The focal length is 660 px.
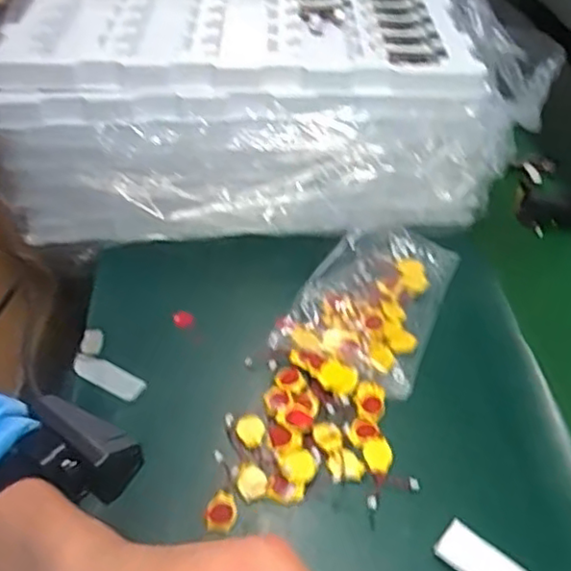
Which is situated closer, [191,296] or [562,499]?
[562,499]

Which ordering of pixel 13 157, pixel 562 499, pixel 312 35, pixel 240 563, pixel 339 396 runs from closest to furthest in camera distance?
pixel 240 563 → pixel 562 499 → pixel 339 396 → pixel 13 157 → pixel 312 35

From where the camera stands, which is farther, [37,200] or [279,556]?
[37,200]

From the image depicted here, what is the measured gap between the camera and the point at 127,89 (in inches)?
21.81

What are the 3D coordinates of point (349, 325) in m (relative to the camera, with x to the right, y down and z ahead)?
(0.052, 0.032, 0.529)

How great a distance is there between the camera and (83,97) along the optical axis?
55.0 centimetres

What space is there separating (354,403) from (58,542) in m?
0.247

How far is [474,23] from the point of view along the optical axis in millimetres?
698

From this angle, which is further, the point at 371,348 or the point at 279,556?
the point at 371,348

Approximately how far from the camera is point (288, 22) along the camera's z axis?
630 millimetres

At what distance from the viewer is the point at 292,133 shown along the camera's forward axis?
0.560 m

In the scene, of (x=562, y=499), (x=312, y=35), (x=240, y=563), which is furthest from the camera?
(x=312, y=35)

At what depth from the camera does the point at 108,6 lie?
26.34 inches

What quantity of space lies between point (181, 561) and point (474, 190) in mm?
481

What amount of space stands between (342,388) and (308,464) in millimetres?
67

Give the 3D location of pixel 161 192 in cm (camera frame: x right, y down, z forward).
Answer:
(-11.1, -8.3, 58.4)

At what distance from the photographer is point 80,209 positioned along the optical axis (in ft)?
2.011

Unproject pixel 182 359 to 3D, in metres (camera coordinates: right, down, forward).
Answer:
(-0.083, 0.060, 0.534)

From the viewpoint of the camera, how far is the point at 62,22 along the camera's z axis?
0.629 meters

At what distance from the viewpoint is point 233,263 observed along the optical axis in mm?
622

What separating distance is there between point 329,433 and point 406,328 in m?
0.125

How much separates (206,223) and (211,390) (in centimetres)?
17.3
